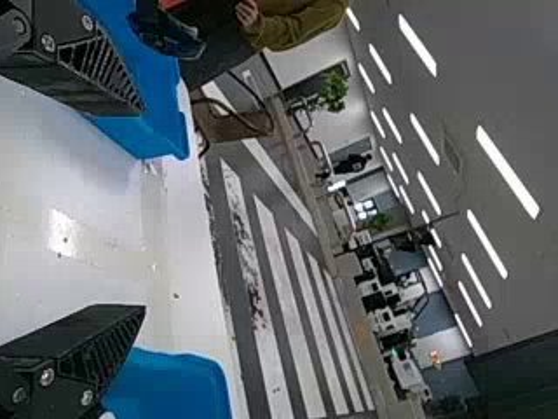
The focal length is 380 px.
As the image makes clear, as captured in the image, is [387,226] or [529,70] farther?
[387,226]

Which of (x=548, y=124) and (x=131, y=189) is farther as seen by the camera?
(x=548, y=124)

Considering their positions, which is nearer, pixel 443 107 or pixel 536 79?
pixel 536 79

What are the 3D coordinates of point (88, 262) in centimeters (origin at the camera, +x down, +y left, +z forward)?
(5.9, 21.1, 41.7)

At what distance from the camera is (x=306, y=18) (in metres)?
1.613

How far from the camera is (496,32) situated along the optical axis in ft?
11.435

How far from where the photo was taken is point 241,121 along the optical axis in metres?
2.104

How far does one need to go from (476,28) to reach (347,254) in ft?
14.707

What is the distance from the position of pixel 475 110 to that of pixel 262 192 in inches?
109.47

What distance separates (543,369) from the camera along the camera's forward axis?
134.6 cm

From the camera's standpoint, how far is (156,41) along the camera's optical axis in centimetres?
58.5

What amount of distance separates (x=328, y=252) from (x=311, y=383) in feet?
12.385

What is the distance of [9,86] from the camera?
411 millimetres

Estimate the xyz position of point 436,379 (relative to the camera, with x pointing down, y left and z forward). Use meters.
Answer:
(4.760, -4.411, 10.557)

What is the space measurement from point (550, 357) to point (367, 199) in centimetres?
678.7

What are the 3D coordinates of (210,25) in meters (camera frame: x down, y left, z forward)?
(-0.749, 0.280, 1.526)

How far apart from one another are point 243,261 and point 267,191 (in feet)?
6.370

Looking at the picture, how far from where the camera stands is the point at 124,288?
45.5cm

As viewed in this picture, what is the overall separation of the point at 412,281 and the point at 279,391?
7889 mm

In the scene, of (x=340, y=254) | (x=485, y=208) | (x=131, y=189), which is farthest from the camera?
(x=340, y=254)

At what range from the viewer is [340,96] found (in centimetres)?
783.5

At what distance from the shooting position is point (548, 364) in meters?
1.353

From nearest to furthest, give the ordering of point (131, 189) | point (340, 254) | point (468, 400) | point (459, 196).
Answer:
1. point (131, 189)
2. point (468, 400)
3. point (459, 196)
4. point (340, 254)
